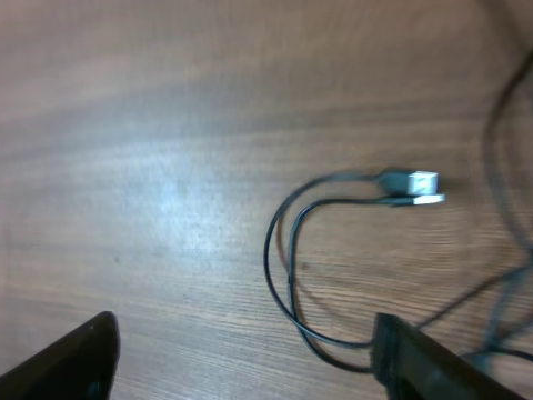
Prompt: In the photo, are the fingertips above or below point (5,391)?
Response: above

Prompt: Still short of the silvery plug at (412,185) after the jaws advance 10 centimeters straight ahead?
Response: yes

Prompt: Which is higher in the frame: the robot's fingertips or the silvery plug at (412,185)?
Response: the silvery plug at (412,185)

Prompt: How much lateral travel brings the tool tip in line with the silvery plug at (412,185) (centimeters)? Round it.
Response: 10 centimeters right

